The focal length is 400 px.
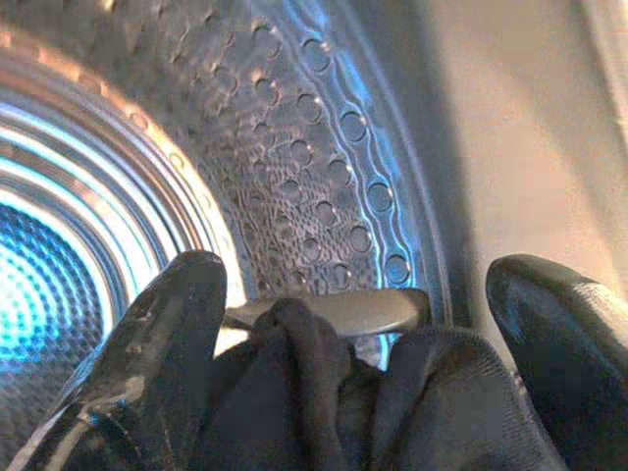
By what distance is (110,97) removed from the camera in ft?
1.382

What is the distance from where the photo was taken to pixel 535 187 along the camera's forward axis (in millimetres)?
141

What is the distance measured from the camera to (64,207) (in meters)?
0.432

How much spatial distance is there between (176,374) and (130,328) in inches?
0.41

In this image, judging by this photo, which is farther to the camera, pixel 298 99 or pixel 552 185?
pixel 298 99

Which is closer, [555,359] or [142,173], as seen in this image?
[555,359]

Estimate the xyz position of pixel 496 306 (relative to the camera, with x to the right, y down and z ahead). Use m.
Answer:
(0.041, 0.016, 0.091)

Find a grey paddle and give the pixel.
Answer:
[343,309]

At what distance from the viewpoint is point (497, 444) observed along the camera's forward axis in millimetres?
80

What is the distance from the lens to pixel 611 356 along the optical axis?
0.204 ft

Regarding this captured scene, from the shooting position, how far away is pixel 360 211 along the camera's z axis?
0.316 metres

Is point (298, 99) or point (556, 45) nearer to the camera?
point (556, 45)

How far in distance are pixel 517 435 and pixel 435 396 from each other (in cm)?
1.7

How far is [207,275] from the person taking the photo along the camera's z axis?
0.085 metres

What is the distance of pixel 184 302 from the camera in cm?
7.1

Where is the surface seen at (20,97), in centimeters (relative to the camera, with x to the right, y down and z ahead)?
(-29.7, -13.8, 39.8)

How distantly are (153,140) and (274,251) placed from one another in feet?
0.604

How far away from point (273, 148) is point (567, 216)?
0.271 metres

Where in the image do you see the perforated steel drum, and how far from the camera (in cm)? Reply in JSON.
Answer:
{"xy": [295, 177], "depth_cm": 35.7}
